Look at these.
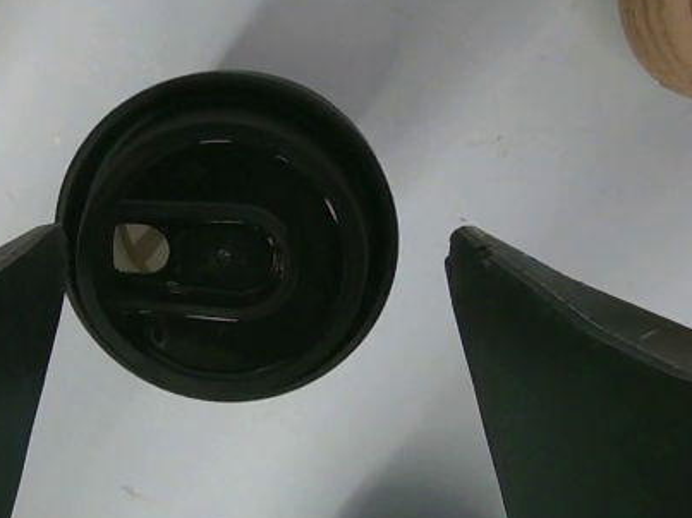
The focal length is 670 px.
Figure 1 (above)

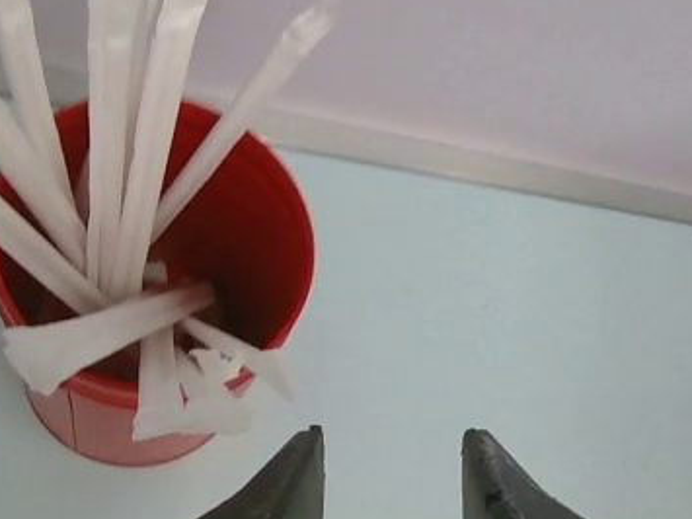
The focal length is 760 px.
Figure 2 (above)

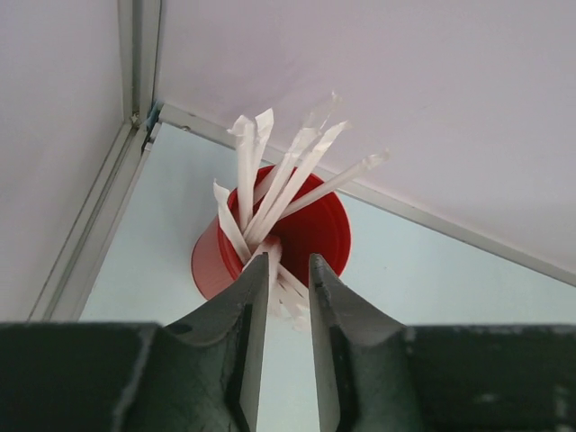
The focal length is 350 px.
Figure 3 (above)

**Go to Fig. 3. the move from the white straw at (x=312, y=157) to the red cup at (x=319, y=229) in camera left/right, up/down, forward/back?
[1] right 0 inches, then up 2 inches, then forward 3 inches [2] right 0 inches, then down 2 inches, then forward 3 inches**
2

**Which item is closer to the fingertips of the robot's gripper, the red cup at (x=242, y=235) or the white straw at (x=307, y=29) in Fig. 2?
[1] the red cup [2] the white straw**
2

